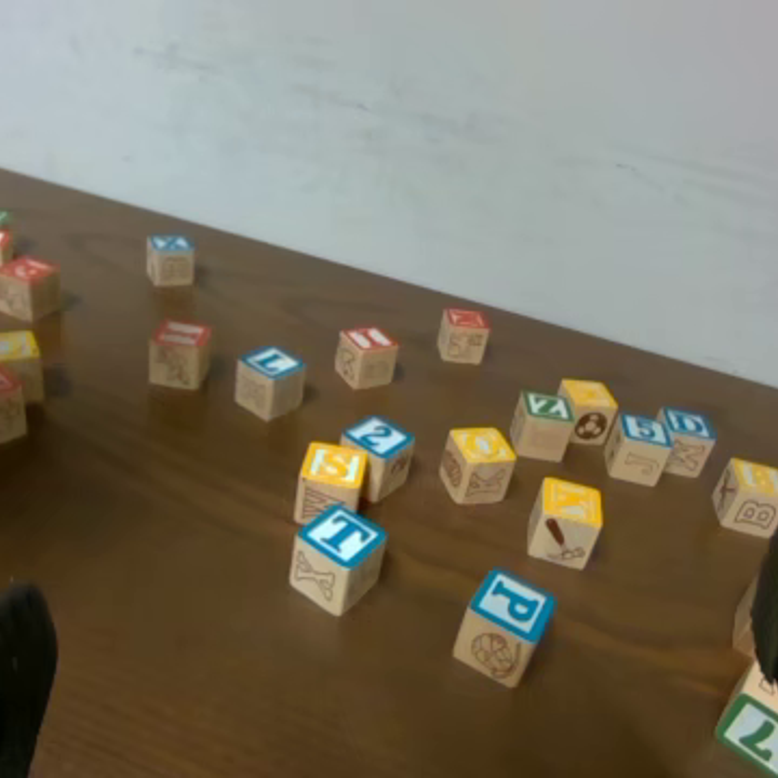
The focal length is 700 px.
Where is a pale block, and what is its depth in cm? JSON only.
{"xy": [480, 457], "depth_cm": 37.6}
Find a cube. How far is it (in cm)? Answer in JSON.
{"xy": [342, 541], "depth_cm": 30.2}
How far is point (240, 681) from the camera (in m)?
0.271
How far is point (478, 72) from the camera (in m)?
0.547
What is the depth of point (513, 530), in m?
0.377
